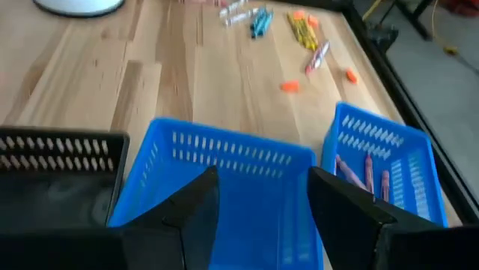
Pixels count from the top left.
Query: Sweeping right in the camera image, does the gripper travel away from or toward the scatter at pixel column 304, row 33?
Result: toward
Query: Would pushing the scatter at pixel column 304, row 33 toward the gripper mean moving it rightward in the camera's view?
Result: no
